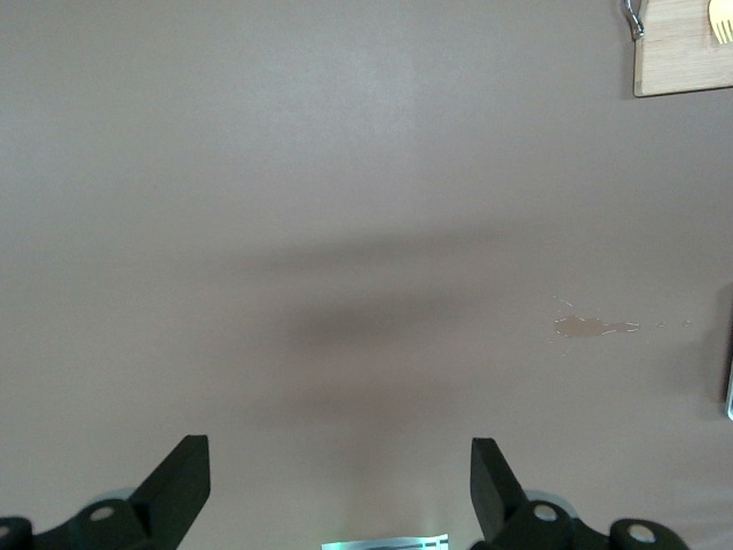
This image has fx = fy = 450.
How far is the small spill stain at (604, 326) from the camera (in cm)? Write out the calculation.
Actual span ~ 11.2 cm
Edges: (556, 326), (639, 326)
Span in the image = 639 - 556 = 83 px
Depth = focal length * actual span / span in the image = 450 * 11.2 / 83 = 60.7 cm
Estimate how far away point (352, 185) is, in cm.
52.5
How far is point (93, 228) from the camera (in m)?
0.536
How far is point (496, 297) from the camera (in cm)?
56.9
